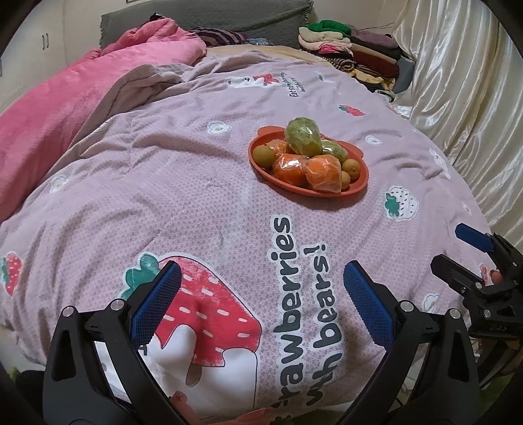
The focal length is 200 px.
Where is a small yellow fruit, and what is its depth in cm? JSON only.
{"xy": [351, 167], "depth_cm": 23.4}
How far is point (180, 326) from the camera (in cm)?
12.6
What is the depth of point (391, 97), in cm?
121.9
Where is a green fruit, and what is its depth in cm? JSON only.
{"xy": [264, 155], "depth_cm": 22.1}
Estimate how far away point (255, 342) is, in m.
0.128
